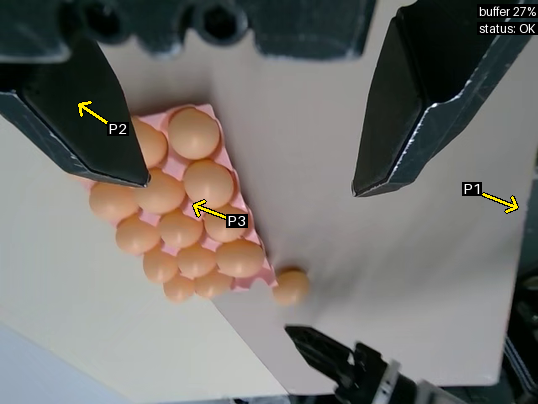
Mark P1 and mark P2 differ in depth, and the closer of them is mark P2.
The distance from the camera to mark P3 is 29.4 cm.
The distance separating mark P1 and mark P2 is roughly 37.1 cm.
